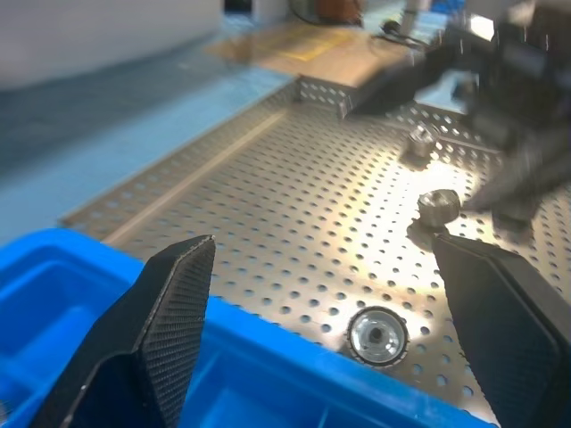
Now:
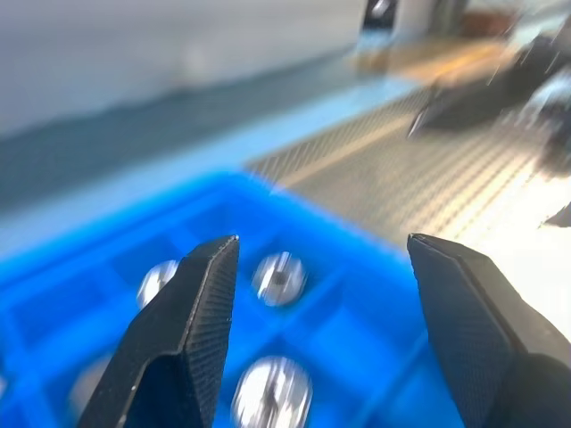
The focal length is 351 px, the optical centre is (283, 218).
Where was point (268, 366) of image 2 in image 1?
out of view
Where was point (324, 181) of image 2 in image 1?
[197, 200]
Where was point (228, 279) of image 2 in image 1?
on the gripper
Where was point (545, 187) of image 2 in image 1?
[413, 178]
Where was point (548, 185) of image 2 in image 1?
[415, 175]
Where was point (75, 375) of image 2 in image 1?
out of view
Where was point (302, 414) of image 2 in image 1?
out of view
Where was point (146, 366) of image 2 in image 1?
on the gripper
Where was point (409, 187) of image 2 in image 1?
[291, 195]
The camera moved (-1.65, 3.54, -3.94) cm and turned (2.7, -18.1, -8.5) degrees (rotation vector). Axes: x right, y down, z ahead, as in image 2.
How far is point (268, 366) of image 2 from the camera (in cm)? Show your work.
In image 1: out of view, so can't triangulate
Estimated depth ≈ 16.9 cm
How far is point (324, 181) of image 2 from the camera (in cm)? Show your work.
In image 1: (197, 200)
Lens distortion: small
With the camera's turn undone = (197, 200) rotated by (-2.7, 18.1, 8.5) degrees = (312, 213)
Parallax in y = 213 - 181 = 32 px
Pixels from centre = 213 - 218 = -5 px
Depth = (focal length × move down - pixels from centre × move ahead) / parallax = (351 × 3.54 - (-5) × (-3.94)) / 32 = (1242.54 - 19.7) / 32 = 1222.84 / 32 = 38.2 cm
